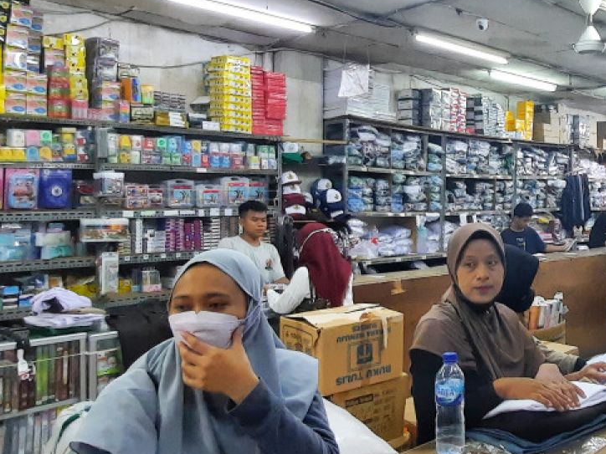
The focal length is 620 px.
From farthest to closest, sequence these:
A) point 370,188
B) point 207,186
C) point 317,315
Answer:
point 370,188 → point 207,186 → point 317,315

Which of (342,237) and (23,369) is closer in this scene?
(23,369)

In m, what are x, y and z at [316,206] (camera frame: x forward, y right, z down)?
(6.96, 0.15, -0.23)

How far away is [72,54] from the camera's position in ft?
16.1

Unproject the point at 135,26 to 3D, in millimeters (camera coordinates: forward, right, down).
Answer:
(5805, -1612, -1928)

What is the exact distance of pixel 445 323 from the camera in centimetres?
222

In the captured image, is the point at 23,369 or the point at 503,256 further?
the point at 23,369

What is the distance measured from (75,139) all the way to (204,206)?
1.34 meters

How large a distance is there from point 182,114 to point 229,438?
4.49m

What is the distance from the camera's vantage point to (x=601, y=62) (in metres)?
8.31

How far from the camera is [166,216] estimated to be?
5534mm

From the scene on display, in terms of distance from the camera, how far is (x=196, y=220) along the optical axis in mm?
5796

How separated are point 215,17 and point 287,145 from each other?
159 centimetres

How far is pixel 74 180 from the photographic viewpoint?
206 inches

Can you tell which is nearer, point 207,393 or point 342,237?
point 207,393

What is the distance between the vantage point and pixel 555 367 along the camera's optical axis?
92.9 inches

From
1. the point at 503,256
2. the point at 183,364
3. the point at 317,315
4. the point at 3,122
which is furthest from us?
the point at 3,122

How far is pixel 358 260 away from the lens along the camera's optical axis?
720 centimetres

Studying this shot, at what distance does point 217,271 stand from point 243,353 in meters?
0.21

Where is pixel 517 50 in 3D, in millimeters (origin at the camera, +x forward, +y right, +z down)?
(7559, 2633, -2172)

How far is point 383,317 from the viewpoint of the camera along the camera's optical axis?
3086mm

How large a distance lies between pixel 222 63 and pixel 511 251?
361 cm

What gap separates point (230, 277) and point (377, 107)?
6302mm
